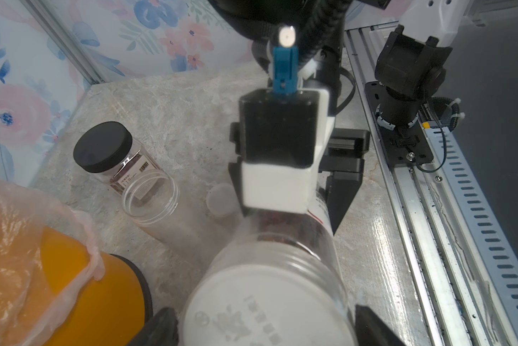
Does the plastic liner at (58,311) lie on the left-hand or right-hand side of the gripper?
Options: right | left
left
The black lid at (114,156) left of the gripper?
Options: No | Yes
Yes
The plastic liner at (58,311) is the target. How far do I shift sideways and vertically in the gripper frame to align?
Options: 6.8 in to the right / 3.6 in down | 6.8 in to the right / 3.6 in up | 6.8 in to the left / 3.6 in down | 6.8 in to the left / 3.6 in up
6.8 in to the left / 3.6 in down
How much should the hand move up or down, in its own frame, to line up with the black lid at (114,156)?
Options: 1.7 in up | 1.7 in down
1.7 in down
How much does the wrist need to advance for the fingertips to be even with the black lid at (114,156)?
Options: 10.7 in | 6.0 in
10.7 in
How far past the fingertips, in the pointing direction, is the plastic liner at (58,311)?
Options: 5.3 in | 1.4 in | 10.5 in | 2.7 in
2.7 in
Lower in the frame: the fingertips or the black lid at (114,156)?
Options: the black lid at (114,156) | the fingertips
the fingertips
